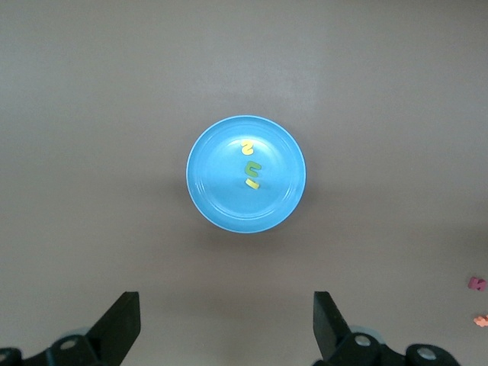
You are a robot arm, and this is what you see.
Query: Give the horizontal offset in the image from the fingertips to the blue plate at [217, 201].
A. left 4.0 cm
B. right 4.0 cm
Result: A
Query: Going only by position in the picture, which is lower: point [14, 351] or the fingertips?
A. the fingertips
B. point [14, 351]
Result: B
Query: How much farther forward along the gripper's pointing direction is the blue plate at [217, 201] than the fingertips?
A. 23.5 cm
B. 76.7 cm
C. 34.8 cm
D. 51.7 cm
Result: C
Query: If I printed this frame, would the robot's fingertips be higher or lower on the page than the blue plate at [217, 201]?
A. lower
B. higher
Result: A
